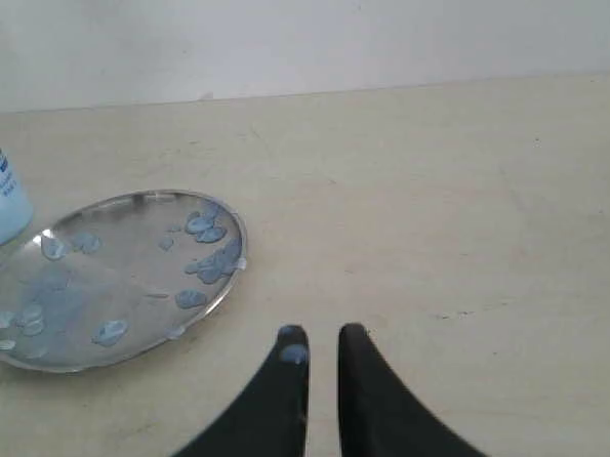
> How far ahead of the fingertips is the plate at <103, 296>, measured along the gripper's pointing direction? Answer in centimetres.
23.6 cm
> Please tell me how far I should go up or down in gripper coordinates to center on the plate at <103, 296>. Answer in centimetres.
down: 11.1 cm
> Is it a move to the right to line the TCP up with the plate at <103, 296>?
no
